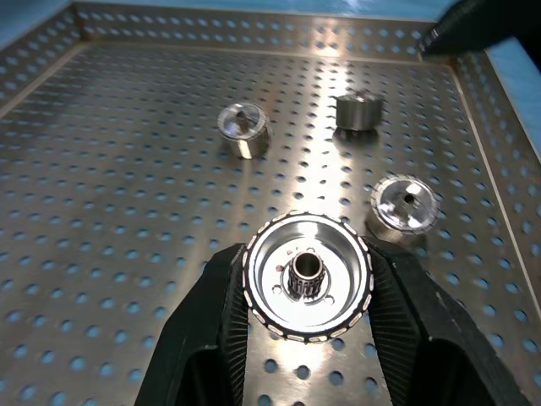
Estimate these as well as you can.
- For this image, determine the depth of the perforated floor at x=243, y=128. I need it in inches.
- ~9.6 in.
- Of the spot at x=433, y=262 and the metal roller at x=306, y=274, which sits deeper in the scene?
- The spot at x=433, y=262.
- between the spot at x=501, y=261 and the spot at x=266, y=279 which is further from camera
- The spot at x=501, y=261.
- Which is farther away in this picture, the spot at x=236, y=178 or the spot at x=416, y=184?
- The spot at x=236, y=178.
- What's the camera depth reading for the spot at x=430, y=184? I need it in inches.
- ~9.1 in.
- Measure the straight-line distance from the metal roller at x=306, y=274 to the perforated floor at x=243, y=128. I need it in inches.
- ~6.7 in.
- what is distance of the spot at x=450, y=103 to the camera
I need it in inches.
- ~11.2 in.
- Let me check the distance from the spot at x=266, y=279 to the spot at x=416, y=184. I need it in inches.
- ~5.6 in.
